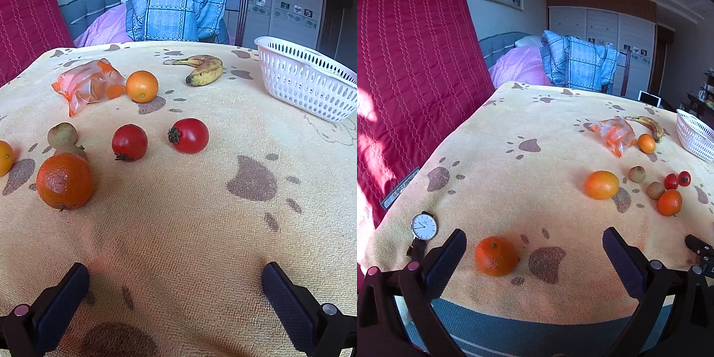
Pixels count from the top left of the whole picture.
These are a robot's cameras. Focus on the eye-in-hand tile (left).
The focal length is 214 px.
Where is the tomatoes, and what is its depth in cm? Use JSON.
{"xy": [130, 142], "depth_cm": 14.9}
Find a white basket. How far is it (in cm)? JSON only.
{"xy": [311, 79], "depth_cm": 16.6}
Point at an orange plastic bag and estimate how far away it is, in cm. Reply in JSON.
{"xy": [89, 84], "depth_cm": 20.3}
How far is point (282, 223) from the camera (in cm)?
12.9
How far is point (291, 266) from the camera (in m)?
0.111
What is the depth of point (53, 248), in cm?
12.2
